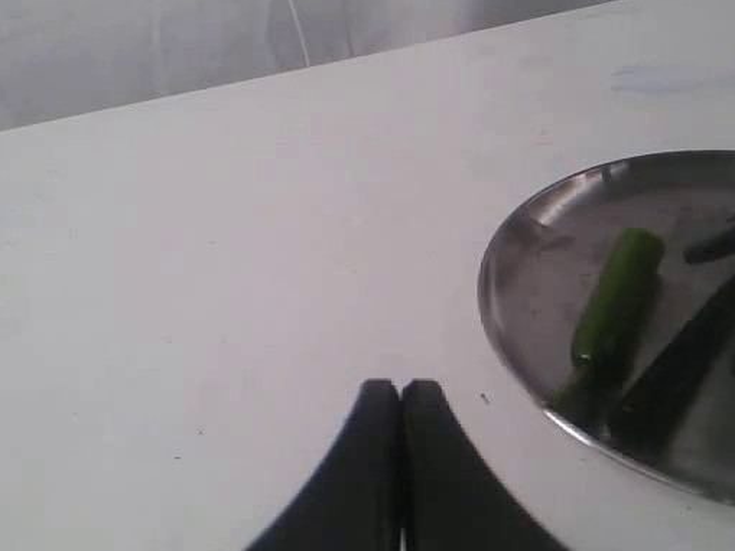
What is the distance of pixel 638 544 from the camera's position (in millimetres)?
250

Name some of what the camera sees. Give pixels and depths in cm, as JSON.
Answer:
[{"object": "plate", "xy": [536, 237], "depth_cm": 39.6}, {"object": "knife", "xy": [680, 362], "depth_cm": 31.2}, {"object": "pepper", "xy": [615, 296], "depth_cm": 33.3}]

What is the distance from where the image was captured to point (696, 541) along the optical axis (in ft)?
0.81

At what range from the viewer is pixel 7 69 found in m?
0.69

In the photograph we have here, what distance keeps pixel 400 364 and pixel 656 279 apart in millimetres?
137

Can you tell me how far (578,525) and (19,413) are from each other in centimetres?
25.7

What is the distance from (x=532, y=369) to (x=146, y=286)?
0.23 metres

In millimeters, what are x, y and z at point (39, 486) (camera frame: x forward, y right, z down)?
(310, -137, 88)

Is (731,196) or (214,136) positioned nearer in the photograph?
(731,196)

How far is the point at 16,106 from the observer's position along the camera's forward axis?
0.71 metres

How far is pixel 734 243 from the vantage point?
1.161ft

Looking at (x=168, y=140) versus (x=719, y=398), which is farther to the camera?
(x=168, y=140)

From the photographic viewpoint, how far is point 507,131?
1.668ft

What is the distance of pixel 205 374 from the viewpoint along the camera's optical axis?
0.35 meters

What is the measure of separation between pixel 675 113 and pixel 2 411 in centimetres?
45.0

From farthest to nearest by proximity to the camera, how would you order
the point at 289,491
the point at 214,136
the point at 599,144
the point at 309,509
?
the point at 214,136 > the point at 599,144 > the point at 289,491 > the point at 309,509

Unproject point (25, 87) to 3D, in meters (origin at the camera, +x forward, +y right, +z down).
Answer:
(0.701, -0.333, -0.184)

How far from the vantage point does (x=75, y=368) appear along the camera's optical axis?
0.37m
